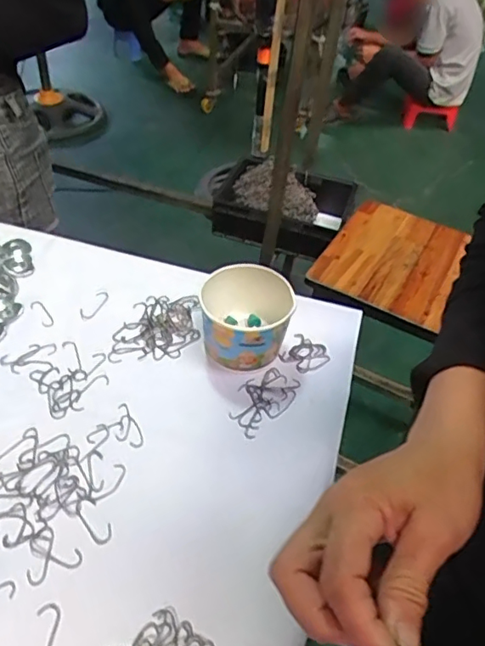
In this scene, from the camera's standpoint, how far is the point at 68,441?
1.633ft

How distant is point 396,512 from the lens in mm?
256

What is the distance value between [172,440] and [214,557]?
0.370 ft

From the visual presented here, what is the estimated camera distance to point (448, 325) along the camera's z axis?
37.1 centimetres

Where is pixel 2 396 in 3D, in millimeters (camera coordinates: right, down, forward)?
(-230, 70, 528)

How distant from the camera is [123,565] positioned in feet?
1.404

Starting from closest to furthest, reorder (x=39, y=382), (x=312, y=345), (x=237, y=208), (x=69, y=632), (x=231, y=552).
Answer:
(x=69, y=632) → (x=231, y=552) → (x=39, y=382) → (x=312, y=345) → (x=237, y=208)

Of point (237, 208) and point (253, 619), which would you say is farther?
point (237, 208)

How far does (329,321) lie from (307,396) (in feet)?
0.373

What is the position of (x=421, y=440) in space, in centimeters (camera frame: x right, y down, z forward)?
(9.4, 6.1, 28.8)

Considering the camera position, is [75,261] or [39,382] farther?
[75,261]

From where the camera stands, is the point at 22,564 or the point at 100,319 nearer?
the point at 22,564

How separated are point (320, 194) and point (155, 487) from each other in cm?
130.9

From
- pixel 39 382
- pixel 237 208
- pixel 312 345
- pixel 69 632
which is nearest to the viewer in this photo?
pixel 69 632

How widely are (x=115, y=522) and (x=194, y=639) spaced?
0.108 m

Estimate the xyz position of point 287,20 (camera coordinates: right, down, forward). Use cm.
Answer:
(17.4, -116.9, 211.0)

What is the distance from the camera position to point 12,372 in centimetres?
54.9

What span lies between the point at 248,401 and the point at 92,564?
0.202 m

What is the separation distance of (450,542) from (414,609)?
0.033 metres

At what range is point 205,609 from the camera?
0.410 metres

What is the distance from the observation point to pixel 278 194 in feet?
4.321

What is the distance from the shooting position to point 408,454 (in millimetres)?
279

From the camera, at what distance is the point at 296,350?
60.0 centimetres
